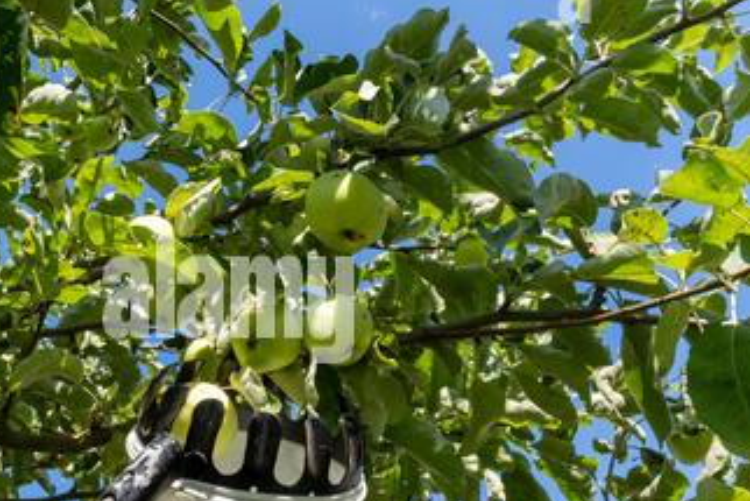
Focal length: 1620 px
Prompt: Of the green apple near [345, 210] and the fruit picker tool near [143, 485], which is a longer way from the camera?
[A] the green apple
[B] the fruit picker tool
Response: [A]

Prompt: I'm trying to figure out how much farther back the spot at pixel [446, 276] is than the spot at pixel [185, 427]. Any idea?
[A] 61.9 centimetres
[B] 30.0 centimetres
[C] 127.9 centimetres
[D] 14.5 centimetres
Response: [B]

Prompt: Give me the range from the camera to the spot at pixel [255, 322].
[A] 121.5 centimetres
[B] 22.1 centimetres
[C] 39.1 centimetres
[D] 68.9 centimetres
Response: [A]

